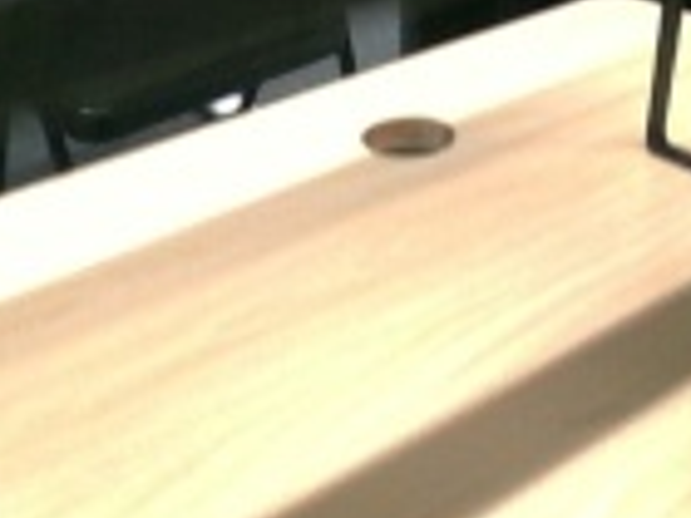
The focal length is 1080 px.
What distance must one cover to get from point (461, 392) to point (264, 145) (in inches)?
8.45

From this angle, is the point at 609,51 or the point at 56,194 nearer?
the point at 56,194

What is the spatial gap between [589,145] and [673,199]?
0.07 metres

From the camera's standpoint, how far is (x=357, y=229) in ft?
1.47

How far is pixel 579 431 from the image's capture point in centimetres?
32.8

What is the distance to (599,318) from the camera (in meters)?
0.38

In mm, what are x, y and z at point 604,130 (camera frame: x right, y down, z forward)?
(124, -61, 522)

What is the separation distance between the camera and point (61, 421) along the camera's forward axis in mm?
343

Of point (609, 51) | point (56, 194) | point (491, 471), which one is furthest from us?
point (609, 51)

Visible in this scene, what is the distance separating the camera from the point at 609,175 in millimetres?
483

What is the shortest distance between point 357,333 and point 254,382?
45mm

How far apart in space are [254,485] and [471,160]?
23.7cm

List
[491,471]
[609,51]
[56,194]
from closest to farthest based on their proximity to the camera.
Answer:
[491,471], [56,194], [609,51]

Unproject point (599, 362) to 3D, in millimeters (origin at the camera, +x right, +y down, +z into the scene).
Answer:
(85, 35, 360)

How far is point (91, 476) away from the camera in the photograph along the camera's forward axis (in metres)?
0.32

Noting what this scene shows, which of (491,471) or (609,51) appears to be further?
(609,51)

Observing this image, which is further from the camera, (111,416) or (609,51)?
(609,51)

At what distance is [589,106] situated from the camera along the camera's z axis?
55.1 centimetres

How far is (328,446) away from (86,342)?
108 mm

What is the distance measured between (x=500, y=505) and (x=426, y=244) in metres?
0.15

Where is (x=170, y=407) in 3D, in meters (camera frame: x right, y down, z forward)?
(-0.057, 0.049, 0.347)

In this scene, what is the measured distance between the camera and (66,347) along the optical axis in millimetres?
381

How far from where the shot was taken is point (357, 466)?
12.53 inches
